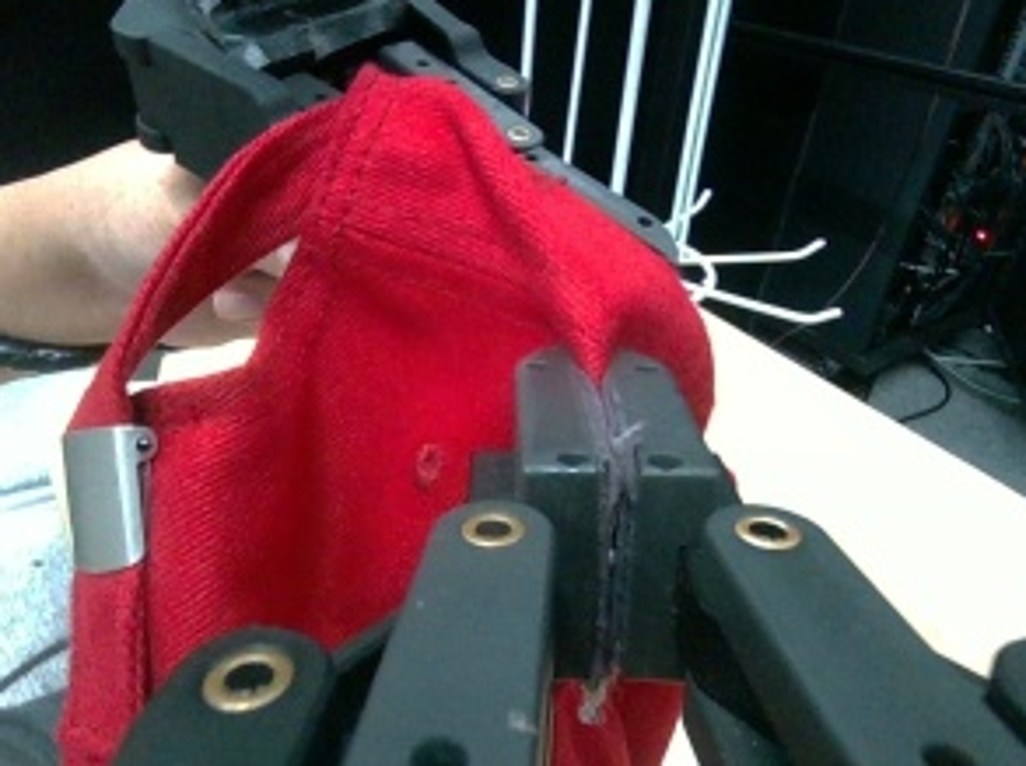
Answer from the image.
- the small metal strap buckle camera distance (cm): 9.8
- the cap camera distance (cm): 12.0
- the small metal strap buckle actual length (cm): 1.9
